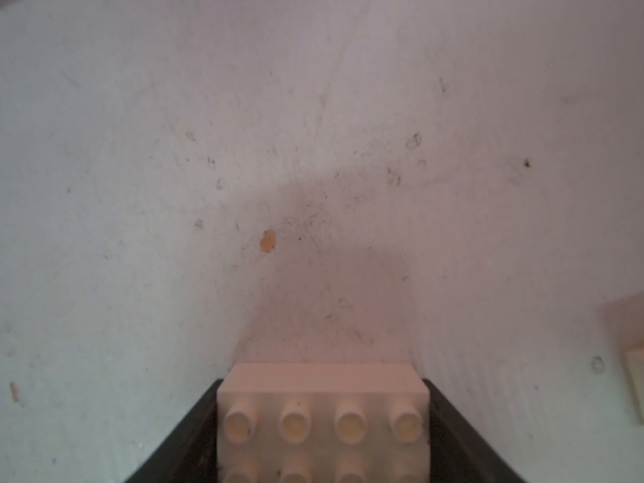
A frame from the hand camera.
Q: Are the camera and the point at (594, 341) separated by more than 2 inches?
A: Yes.
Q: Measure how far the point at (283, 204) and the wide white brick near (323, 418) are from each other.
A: 2.6 inches.
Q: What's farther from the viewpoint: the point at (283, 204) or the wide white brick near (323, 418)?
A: The point at (283, 204).
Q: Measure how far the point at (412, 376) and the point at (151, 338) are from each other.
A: 3.7 inches.
